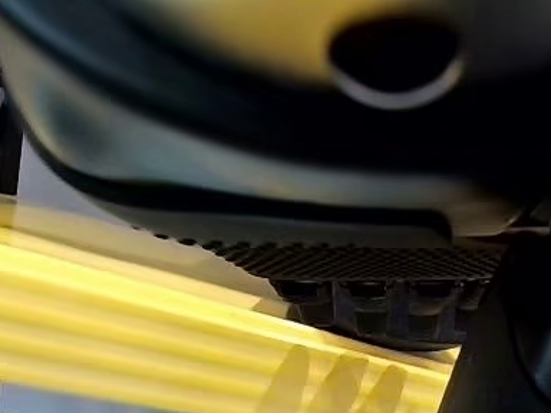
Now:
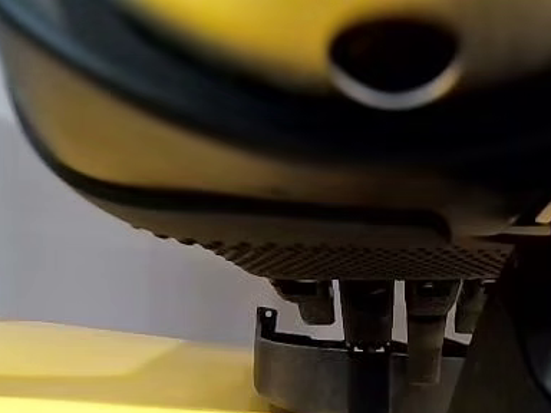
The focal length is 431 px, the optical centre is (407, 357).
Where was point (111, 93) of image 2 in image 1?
on the gripper
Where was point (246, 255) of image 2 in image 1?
on the gripper
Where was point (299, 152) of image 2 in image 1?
on the gripper
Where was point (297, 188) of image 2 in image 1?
on the gripper
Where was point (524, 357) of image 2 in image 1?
on the gripper
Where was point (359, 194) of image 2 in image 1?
on the gripper
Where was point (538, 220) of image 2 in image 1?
on the gripper
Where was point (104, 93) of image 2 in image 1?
on the gripper
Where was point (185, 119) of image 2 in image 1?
on the gripper
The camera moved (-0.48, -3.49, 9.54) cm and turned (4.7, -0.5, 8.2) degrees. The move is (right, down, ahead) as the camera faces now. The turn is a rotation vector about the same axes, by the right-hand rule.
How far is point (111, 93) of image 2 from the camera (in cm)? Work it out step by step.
In image 1: it moves with the camera, so can't triangulate
Depth ≈ 4.3 cm
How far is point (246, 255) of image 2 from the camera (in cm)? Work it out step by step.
In image 1: it moves with the camera, so can't triangulate
Depth ≈ 8.4 cm
